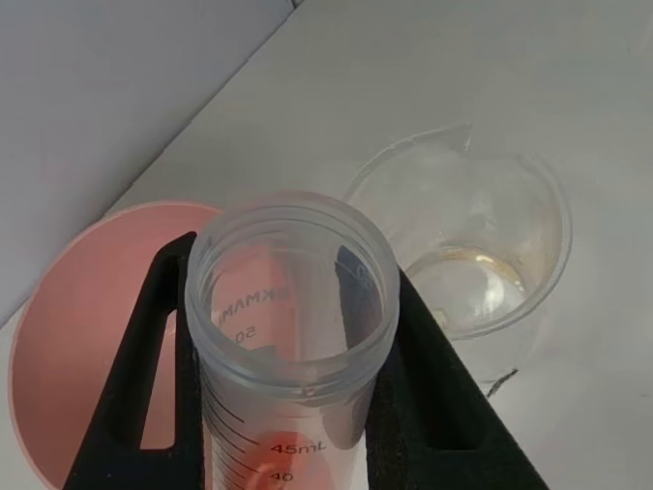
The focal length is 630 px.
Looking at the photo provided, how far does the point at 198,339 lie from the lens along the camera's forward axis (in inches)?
3.69

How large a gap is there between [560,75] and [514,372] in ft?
0.54

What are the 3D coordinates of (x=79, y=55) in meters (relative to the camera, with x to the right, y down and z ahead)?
(-0.131, -0.101, 0.320)

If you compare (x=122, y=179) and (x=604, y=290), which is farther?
(x=122, y=179)

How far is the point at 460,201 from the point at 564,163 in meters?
0.07

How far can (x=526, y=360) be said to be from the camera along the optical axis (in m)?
0.31

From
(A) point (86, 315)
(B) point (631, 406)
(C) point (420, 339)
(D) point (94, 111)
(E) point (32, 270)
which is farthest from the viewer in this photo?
(E) point (32, 270)

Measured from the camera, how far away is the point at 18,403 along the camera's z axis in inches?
10.99

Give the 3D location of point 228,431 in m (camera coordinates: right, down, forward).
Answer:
(-0.016, 0.031, 0.101)

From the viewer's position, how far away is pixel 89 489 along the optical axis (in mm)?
67

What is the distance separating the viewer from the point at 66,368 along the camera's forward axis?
313 mm

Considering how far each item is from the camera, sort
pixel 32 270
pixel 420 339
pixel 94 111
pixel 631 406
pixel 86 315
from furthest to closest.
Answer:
pixel 32 270, pixel 94 111, pixel 86 315, pixel 631 406, pixel 420 339

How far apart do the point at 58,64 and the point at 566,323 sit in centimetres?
28.4

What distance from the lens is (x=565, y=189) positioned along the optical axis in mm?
339

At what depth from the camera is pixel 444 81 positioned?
381mm

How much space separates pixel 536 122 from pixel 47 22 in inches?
10.18

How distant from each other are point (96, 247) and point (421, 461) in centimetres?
26.8

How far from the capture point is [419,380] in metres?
0.10

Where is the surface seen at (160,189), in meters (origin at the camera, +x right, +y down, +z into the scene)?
(-0.109, -0.036, 0.399)

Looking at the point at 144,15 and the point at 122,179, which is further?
the point at 122,179

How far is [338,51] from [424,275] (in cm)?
16.0

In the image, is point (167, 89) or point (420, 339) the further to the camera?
point (167, 89)

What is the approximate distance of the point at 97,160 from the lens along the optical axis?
370 mm
